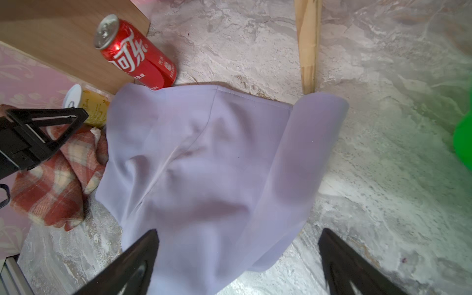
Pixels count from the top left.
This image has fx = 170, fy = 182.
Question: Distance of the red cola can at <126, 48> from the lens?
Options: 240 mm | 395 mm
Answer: 240 mm

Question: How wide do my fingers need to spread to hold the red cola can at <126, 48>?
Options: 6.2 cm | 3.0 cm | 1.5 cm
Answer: 6.2 cm

